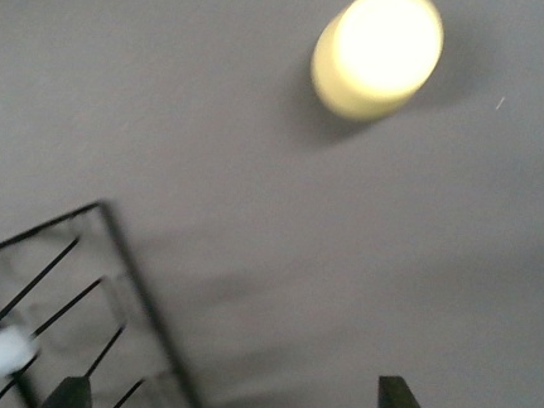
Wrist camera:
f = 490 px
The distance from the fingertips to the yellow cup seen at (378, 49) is 19 cm.
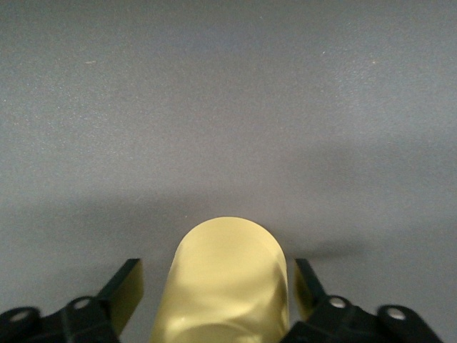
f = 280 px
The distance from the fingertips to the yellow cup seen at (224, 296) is 6 cm.
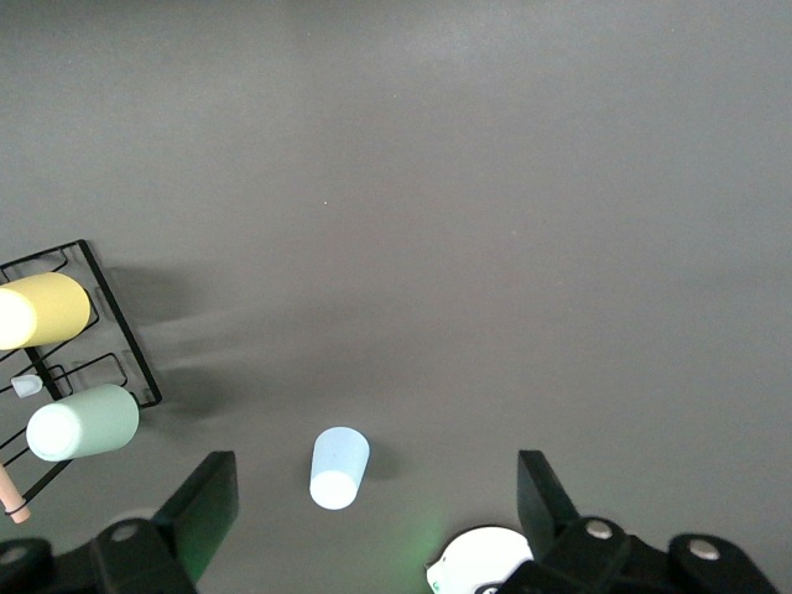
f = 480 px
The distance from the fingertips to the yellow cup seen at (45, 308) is 44 cm.
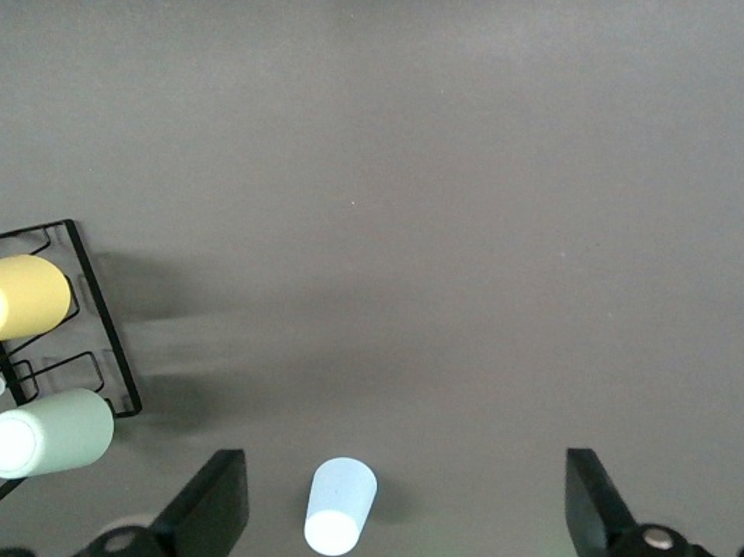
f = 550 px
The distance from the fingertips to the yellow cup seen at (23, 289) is 45 cm.
